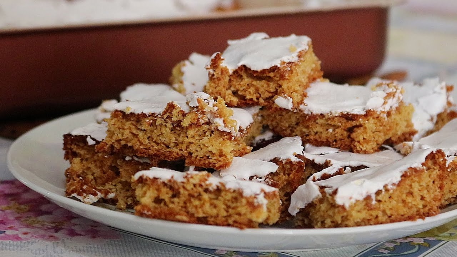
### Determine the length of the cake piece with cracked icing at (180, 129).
2.4 inches

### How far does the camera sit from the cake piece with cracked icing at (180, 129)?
12.5 inches

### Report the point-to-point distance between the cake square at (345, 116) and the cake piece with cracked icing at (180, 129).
2.7 inches

